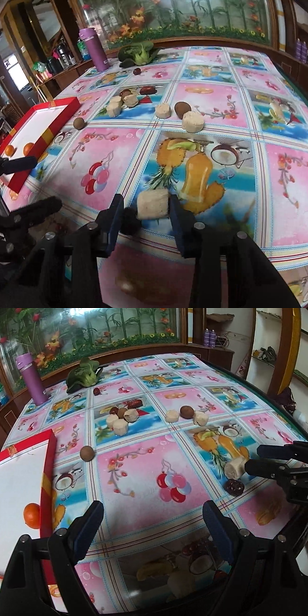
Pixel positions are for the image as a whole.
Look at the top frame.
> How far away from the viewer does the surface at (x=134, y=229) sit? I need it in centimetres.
11.7
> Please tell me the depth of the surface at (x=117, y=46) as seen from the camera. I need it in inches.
44.5
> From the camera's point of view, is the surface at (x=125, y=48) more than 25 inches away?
No
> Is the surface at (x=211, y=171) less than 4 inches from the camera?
No
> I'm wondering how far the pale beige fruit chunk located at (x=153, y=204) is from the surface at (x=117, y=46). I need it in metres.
1.553
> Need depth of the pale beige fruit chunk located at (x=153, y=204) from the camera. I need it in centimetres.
11.3
